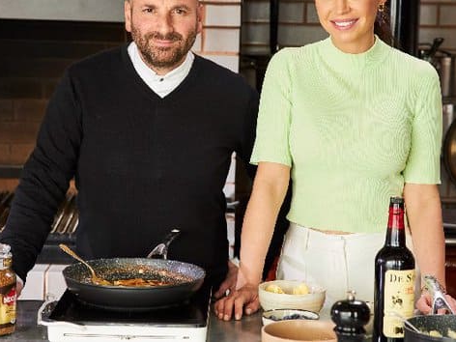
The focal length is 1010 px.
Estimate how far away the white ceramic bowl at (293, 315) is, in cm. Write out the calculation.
Edge pixels: (261, 319), (318, 313)
Actual size parallel to the image plane: about 11.6 cm
Size in pixels = sqrt((318 - 261)^2 + (319 - 313)^2) = 57 px
Depth = focal length * actual size / size in pixels = 1010 * 11.6 / 57 = 205.5 cm
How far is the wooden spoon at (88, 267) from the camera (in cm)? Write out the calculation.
Edge pixels: (60, 243), (104, 285)
Actual size parallel to the image plane: about 12.8 cm
Size in pixels = sqrt((104 - 60)^2 + (285 - 243)^2) = 61 px
Depth = focal length * actual size / size in pixels = 1010 * 12.8 / 61 = 211.9 cm
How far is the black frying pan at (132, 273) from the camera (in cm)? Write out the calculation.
Edge pixels: (67, 289), (205, 272)
Actual size parallel to the image plane: about 28.6 cm
Size in pixels = sqrt((205 - 67)^2 + (289 - 272)^2) = 139 px
Depth = focal length * actual size / size in pixels = 1010 * 28.6 / 139 = 207.8 cm
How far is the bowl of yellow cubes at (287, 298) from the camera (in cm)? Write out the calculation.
Edge pixels: (258, 294), (325, 297)
Actual size parallel to the image plane: about 14.2 cm
Size in pixels = sqrt((325 - 258)^2 + (297 - 294)^2) = 67 px
Depth = focal length * actual size / size in pixels = 1010 * 14.2 / 67 = 214.1 cm
